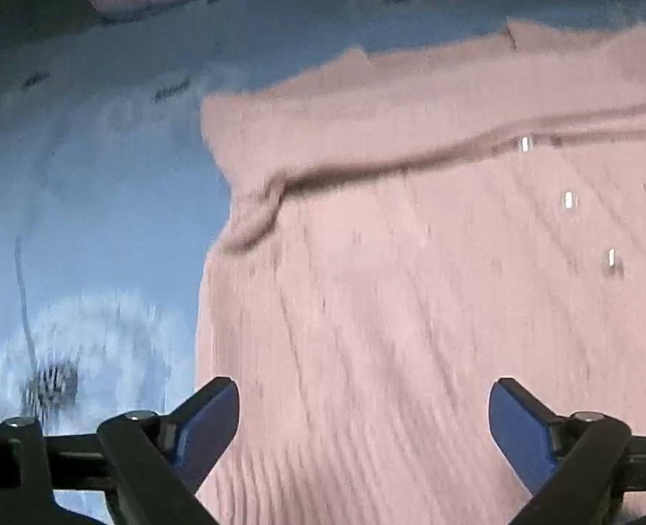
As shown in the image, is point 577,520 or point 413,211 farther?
point 413,211

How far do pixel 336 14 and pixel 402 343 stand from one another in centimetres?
58.5

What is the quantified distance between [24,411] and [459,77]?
15.57 inches

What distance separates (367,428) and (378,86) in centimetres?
31.7

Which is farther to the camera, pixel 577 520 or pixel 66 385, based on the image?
pixel 66 385

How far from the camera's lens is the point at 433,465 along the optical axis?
19.7 cm

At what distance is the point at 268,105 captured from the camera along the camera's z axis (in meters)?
0.425

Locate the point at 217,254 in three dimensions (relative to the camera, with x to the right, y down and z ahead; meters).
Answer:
(-0.062, -0.005, 0.318)

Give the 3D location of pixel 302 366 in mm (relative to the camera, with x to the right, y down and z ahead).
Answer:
(-10, 47, 247)

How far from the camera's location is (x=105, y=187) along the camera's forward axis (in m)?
0.449

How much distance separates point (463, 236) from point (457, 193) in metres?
0.045

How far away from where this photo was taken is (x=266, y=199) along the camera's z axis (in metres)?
0.355

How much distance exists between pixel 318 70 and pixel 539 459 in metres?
0.472

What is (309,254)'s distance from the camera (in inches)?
12.60

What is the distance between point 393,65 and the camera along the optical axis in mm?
505

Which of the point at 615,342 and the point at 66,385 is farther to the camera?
the point at 66,385

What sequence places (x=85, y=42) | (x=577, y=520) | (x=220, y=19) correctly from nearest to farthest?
(x=577, y=520) < (x=220, y=19) < (x=85, y=42)

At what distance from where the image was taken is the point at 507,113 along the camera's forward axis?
370mm

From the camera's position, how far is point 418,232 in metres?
0.316

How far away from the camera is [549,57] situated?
43.1 centimetres

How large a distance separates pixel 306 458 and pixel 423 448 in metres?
0.047

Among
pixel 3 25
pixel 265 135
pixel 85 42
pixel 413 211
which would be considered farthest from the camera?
pixel 3 25

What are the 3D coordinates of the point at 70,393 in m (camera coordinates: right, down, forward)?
(-0.138, 0.071, 0.268)
